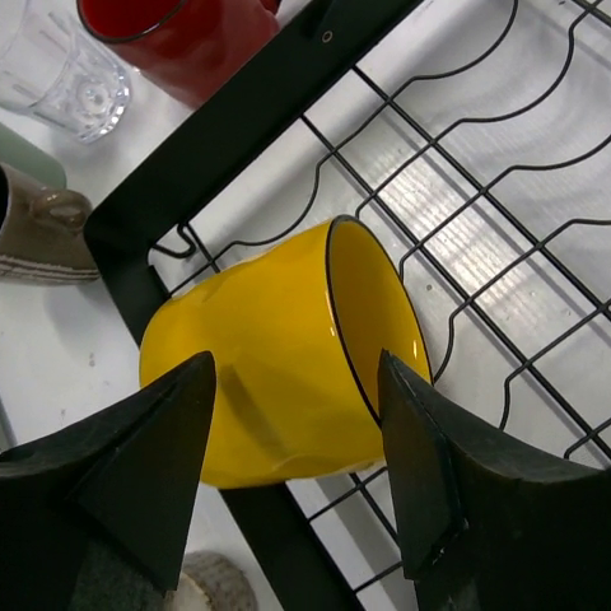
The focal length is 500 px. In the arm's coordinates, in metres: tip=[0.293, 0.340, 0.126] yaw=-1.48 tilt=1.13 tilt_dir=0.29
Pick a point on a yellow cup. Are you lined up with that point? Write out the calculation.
Yellow cup: at (297, 323)
Going straight down, the gripper lands at: (293, 364)
Error right in the picture ≈ 0.002 m
Error up in the picture ≈ 0.012 m
Picture right, in the arm's axes = (cos(yaw), sin(yaw)) = (cos(-1.48), sin(-1.48)) = (0.091, -0.996)
Picture up, in the arm's axes = (-sin(yaw), cos(yaw)) = (0.996, 0.091)
Move = error right * picture right + error up * picture up = 0.002 * (0.091, -0.996) + 0.012 * (0.996, 0.091) = (0.012, -0.001) m
New position = tip + move = (0.293, 0.340) + (0.012, -0.001) = (0.305, 0.339) m
Length of the move = sqrt(0.012^2 + (-0.001)^2) = 0.012 m
Lined up (within 0.02 m)? 0.012 < 0.02, so yes
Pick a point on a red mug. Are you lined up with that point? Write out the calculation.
Red mug: at (190, 45)
Going straight down, the gripper lands at: (293, 364)
Error right in the picture ≈ -0.082 m
Error up in the picture ≈ 0.171 m
Picture right, in the arm's axes = (cos(yaw), sin(yaw)) = (cos(-1.48), sin(-1.48)) = (0.091, -0.996)
Picture up, in the arm's axes = (-sin(yaw), cos(yaw)) = (0.996, 0.091)
Move = error right * picture right + error up * picture up = -0.082 * (0.091, -0.996) + 0.171 * (0.996, 0.091) = (0.163, 0.097) m
New position = tip + move = (0.293, 0.340) + (0.163, 0.097) = (0.456, 0.437) m
Length of the move = sqrt(0.163^2 + 0.097^2) = 0.190 m
Lined up (within 0.02 m)? 0.190 >= 0.02, so no
